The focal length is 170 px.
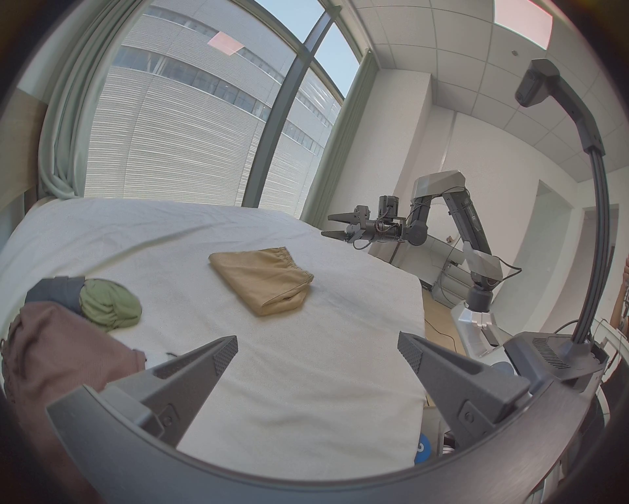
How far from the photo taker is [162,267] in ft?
1.119

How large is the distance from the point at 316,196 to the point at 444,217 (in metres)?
1.944

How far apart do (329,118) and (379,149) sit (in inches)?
29.48

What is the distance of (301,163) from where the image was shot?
1.808 meters

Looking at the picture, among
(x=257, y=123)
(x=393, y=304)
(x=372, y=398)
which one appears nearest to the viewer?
(x=372, y=398)

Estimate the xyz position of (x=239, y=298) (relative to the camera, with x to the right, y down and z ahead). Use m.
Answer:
(-0.174, 0.109, 0.372)

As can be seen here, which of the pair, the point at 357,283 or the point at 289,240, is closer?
the point at 357,283

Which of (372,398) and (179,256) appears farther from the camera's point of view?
(179,256)

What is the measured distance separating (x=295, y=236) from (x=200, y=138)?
3.299ft

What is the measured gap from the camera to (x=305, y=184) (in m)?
2.011

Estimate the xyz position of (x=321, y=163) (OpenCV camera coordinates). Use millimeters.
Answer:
(93, -1040, 1853)

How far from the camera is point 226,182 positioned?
50.75 inches

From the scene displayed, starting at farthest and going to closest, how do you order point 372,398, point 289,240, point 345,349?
point 289,240
point 345,349
point 372,398

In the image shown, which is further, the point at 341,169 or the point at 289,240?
the point at 341,169

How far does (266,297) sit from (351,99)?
7.958 feet

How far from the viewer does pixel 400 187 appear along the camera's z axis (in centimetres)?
206.6

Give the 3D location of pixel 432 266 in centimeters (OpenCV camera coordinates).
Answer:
(189.7, 22.5, 237.8)

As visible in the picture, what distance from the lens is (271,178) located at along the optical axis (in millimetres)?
1589

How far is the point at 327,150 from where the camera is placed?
1.804 m

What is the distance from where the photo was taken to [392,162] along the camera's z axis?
6.079 ft

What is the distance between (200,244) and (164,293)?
270 millimetres

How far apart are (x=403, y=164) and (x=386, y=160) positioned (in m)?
0.215

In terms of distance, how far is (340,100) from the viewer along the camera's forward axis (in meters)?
1.789
